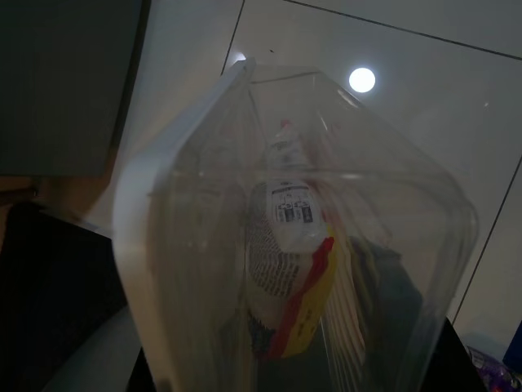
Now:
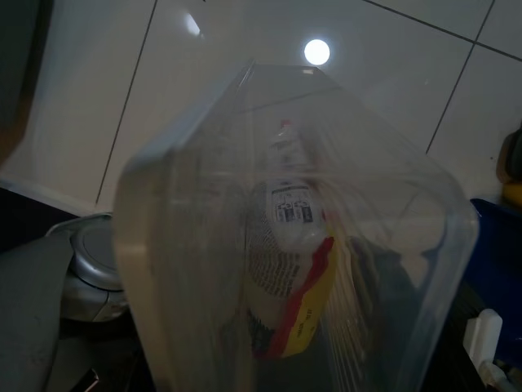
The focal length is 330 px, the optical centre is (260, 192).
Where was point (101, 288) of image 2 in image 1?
hidden
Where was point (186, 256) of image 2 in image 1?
on the gripper
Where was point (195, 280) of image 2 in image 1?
on the gripper
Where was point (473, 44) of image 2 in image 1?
out of view
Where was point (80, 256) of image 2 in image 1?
hidden
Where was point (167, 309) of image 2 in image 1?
on the gripper
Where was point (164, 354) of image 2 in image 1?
on the gripper
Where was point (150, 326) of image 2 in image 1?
on the gripper
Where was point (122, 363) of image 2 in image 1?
on the gripper
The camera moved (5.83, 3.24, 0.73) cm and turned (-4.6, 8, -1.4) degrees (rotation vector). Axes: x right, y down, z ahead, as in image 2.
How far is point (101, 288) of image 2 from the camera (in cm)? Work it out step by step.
Match in image 1: hidden, so can't triangulate
Depth by eye ≈ 29.2 cm
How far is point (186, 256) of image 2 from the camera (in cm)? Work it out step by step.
Match in image 1: it moves with the camera, so can't triangulate
Depth by eye ≈ 8.4 cm
